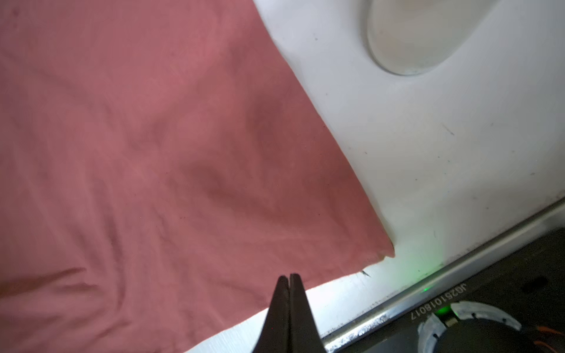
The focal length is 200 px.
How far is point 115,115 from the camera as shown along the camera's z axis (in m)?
0.197

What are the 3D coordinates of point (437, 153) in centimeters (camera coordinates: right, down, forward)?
(10.8, -1.2, 14.3)

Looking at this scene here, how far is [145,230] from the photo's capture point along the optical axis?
193 mm

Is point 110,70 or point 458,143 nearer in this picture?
point 458,143

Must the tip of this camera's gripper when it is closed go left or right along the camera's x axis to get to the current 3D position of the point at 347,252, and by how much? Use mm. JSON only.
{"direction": "right", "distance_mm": 49}

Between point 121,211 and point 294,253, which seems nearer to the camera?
point 294,253

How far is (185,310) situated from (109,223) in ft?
0.374

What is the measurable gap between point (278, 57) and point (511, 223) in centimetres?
20.5

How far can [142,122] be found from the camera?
0.626 ft

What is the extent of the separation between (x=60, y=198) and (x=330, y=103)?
295 mm

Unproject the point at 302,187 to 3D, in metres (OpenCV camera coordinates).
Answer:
(0.012, 0.012, 0.164)

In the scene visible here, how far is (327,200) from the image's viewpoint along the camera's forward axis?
0.160 meters

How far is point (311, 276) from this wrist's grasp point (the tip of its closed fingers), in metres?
0.079

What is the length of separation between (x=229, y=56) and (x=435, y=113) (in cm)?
17.0

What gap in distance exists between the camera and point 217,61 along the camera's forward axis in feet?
0.572

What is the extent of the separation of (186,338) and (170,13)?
286 millimetres

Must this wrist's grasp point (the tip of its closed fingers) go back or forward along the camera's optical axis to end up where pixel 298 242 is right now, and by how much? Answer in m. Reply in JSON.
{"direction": "forward", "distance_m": 0.071}

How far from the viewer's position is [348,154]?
0.511ft

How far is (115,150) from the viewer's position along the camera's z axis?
0.647ft

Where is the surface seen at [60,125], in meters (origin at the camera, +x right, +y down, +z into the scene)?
(-0.243, -0.047, 0.210)

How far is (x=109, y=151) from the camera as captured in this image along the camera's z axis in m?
0.199

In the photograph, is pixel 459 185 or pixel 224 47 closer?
pixel 459 185

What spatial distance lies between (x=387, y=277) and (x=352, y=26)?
0.602 ft

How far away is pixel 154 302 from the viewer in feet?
0.635

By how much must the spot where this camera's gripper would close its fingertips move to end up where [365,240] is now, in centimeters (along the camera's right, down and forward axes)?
(6.1, 0.0, 6.1)
